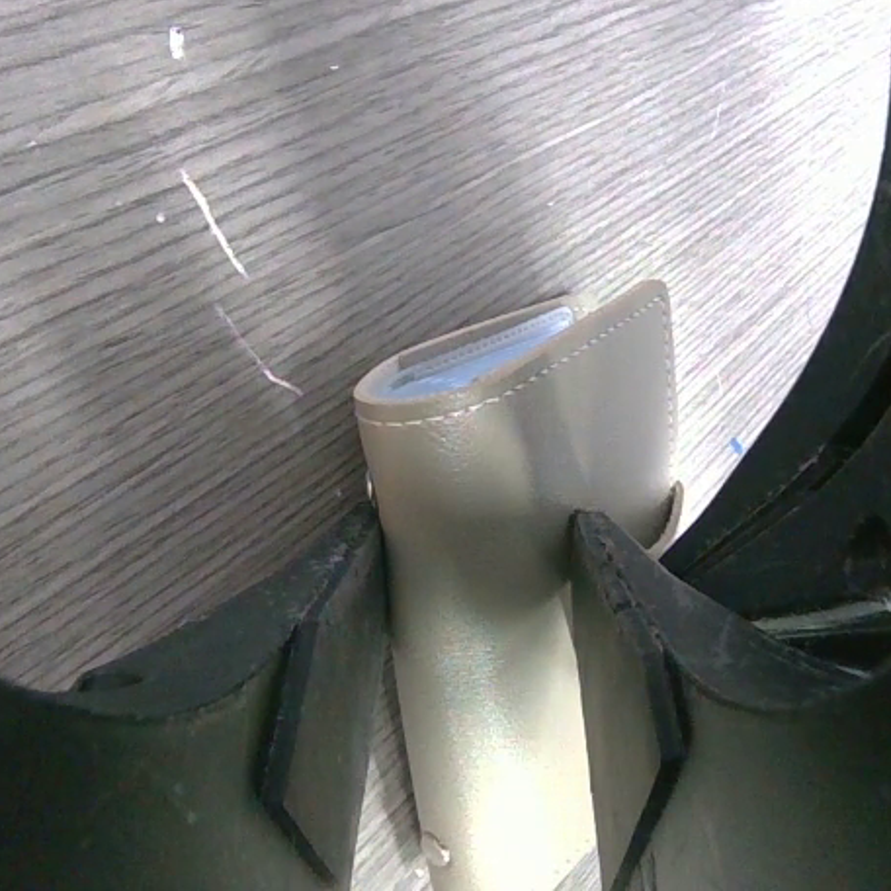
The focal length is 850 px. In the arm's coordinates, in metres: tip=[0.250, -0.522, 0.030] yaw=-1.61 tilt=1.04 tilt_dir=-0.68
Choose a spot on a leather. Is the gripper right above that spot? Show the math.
Leather: at (514, 450)
Where the gripper would land: (474, 528)
Offset right in the image ~ -0.008 m (measured in the arm's xy plane; from this camera angle, the point appears right of the landing spot)
Offset up in the image ~ 0.016 m
Image right, in the arm's axes = (cos(yaw), sin(yaw)) = (cos(-1.61), sin(-1.61)) = (-0.039, -0.999)
Image up, in the arm's axes = (-sin(yaw), cos(yaw)) = (0.999, -0.039)
Move = offset right * image right + offset up * image up = -0.008 * (-0.039, -0.999) + 0.016 * (0.999, -0.039) = (0.016, 0.007) m
New position = tip + move = (0.250, -0.522) + (0.016, 0.007) = (0.266, -0.515) m
Distance to move = sqrt(0.016**2 + 0.007**2) = 0.017 m
Lined up (within 0.02 m)? 0.017 < 0.02, so yes
